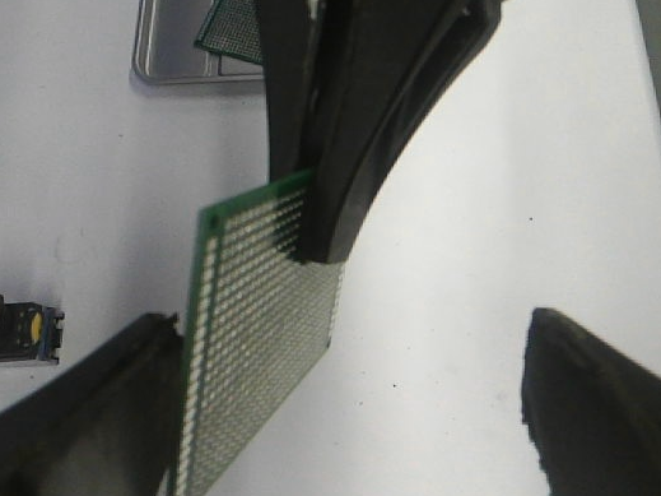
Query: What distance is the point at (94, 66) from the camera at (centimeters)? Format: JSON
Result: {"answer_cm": 41.6}
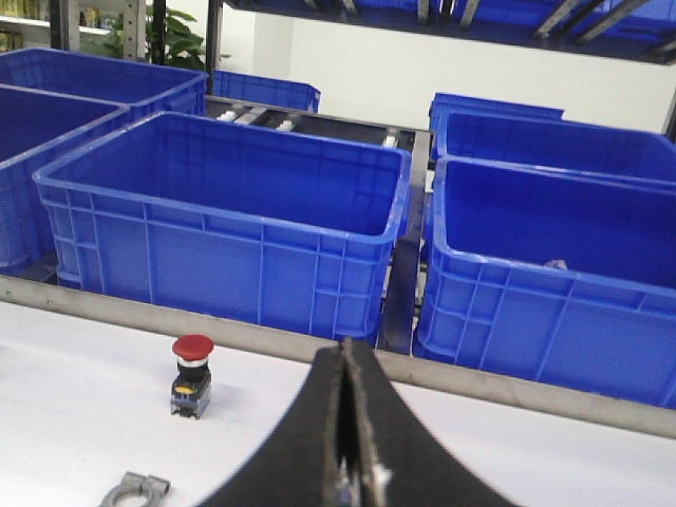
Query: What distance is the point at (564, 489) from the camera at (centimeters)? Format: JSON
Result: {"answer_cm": 49.3}
